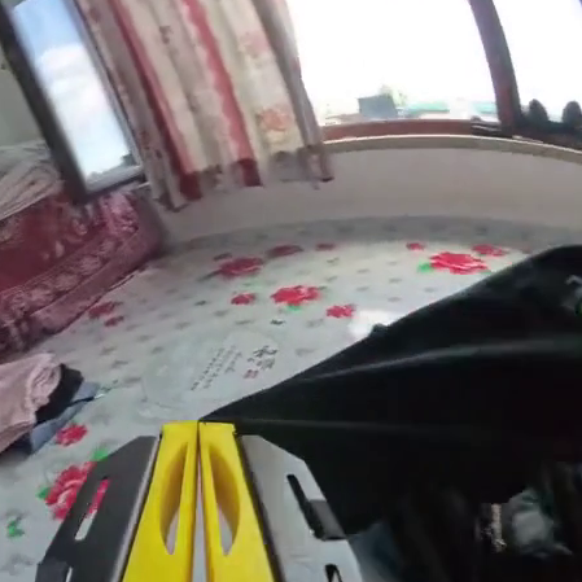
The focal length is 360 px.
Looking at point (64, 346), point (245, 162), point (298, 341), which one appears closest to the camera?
point (298, 341)

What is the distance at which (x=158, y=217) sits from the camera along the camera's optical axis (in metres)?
1.818

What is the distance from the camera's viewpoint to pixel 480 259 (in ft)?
4.089

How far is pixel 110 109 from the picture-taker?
168.1cm

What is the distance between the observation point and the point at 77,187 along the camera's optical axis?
142.4 cm

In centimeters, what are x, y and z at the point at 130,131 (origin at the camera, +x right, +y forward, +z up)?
(-64.3, 152.8, 75.9)

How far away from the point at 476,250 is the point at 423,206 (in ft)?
1.112

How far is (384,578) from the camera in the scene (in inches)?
12.91

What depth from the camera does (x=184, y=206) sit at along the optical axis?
1.723 metres

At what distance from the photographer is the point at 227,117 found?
1503mm

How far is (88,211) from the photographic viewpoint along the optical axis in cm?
150.3

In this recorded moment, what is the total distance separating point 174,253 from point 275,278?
759 mm

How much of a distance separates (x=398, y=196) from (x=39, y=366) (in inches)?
57.37

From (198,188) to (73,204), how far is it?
553 millimetres

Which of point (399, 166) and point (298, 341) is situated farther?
point (399, 166)

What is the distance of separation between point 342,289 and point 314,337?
275mm

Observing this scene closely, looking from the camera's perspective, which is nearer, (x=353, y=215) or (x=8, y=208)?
(x=8, y=208)

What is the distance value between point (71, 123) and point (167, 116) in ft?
1.416

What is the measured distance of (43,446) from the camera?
23.38 inches

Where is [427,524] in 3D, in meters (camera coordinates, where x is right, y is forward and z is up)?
(0.156, 0.319, -0.219)

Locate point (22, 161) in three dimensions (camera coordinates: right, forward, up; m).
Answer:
(-1.049, 1.295, 0.656)

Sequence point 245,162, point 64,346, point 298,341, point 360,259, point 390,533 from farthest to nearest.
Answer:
point 245,162
point 360,259
point 64,346
point 298,341
point 390,533

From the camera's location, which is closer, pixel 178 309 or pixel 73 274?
pixel 178 309
